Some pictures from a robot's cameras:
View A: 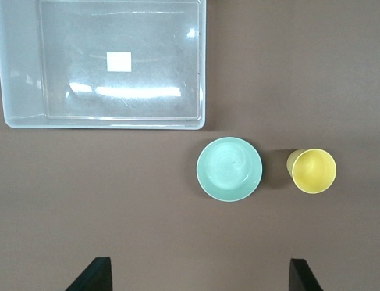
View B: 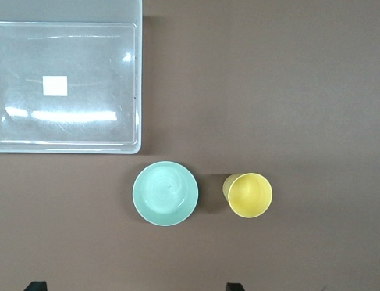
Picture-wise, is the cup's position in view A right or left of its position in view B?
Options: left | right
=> right
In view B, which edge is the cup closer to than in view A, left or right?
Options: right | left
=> left
